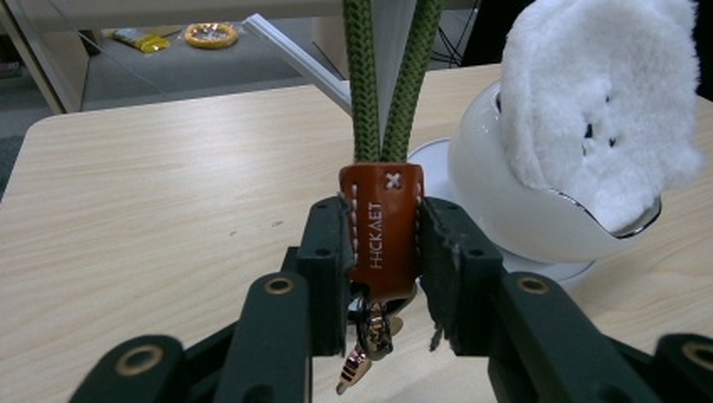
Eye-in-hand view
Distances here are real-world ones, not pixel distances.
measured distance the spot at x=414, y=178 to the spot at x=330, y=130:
28.0cm
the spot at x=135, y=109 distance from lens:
36.1cm
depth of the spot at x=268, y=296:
6.7cm
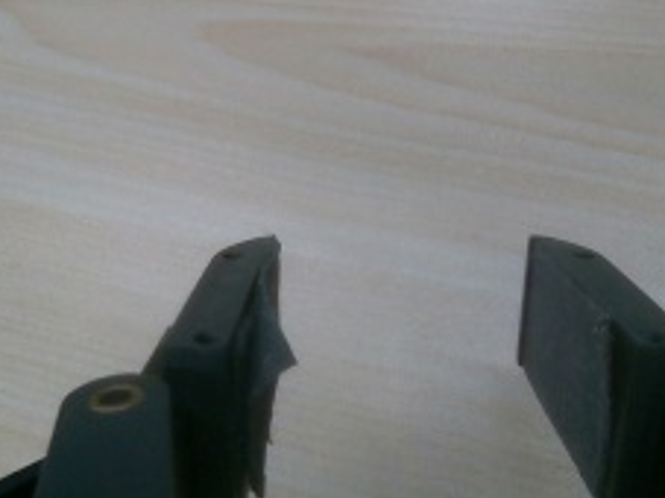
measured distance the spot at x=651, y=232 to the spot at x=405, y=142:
6.2cm
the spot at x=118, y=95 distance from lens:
18.6cm
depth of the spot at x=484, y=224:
15.1cm
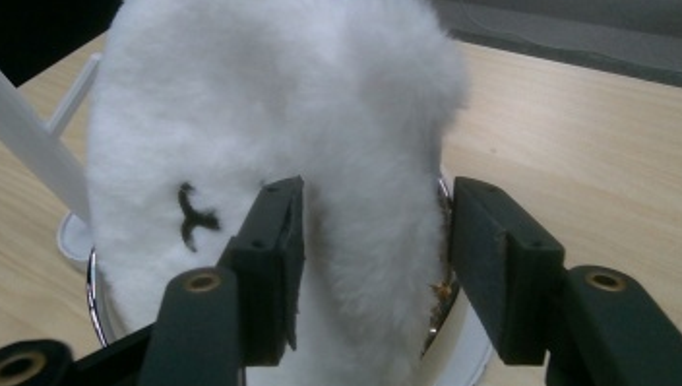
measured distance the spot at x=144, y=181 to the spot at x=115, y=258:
3.4cm
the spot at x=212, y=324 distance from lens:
5.8cm
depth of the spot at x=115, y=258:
14.4cm
